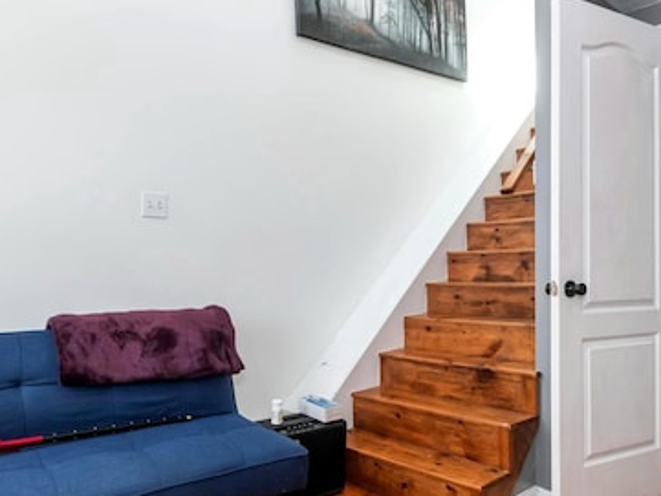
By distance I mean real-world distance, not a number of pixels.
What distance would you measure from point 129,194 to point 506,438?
186cm

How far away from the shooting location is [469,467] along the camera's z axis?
220cm

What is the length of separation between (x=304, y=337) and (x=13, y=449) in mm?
1448

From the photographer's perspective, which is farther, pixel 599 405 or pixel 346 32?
pixel 346 32

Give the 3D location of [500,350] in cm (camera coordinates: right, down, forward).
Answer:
(81, 49, 261)

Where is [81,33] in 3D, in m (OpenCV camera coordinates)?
(-1.01, -0.86, 2.33)

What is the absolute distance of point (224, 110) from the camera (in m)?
2.70

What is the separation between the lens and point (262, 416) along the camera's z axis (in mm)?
2755

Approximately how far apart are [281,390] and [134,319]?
923mm

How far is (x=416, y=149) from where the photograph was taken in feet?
11.5

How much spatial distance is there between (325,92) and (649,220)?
171 cm

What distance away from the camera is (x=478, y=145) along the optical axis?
3.84 meters

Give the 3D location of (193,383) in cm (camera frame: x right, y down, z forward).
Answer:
(-56, 56, 225)

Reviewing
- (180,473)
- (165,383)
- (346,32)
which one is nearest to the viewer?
(180,473)

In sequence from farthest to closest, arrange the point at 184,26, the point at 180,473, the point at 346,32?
the point at 346,32 → the point at 184,26 → the point at 180,473

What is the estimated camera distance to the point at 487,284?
114 inches

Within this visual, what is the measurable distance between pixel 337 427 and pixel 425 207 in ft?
5.25

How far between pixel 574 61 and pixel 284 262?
5.17 feet

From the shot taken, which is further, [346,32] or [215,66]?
[346,32]

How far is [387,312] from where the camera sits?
302 centimetres

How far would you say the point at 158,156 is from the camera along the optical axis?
2498mm

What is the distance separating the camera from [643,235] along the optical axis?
7.76 feet

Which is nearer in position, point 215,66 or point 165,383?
point 165,383
